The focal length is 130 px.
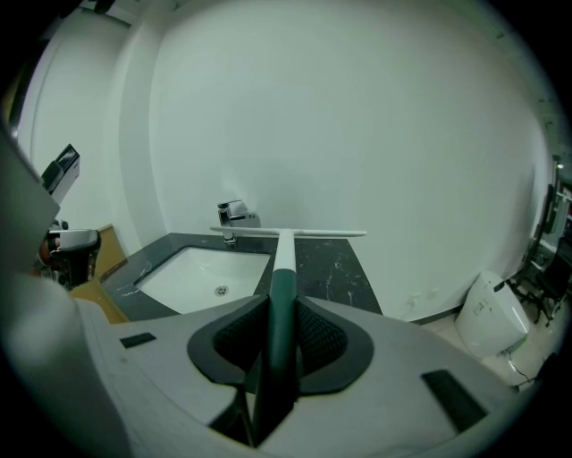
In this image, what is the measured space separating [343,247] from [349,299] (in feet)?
0.79

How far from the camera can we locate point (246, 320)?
7.2 cm

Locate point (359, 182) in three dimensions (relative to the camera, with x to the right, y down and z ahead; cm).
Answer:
(28.0, -17.6, 46.2)

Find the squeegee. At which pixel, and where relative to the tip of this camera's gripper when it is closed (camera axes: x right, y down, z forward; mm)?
(282, 260), offset (4, -21, 23)

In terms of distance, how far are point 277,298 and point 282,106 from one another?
59.5 cm

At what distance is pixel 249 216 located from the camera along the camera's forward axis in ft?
1.81

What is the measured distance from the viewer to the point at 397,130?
36.0 centimetres

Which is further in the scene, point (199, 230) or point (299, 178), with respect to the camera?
point (199, 230)

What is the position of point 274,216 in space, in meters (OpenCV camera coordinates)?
(-0.047, -0.053, 0.567)

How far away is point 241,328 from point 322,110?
0.60m

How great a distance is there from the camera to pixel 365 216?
19.74 inches

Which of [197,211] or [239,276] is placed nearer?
[239,276]

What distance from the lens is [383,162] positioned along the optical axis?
0.42 meters

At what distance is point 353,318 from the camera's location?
0.206 feet

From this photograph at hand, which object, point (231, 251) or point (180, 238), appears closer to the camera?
point (231, 251)

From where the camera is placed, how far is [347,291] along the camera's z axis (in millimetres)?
297

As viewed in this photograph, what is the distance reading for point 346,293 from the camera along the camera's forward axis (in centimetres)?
29.0

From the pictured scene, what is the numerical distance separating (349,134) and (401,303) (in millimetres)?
987
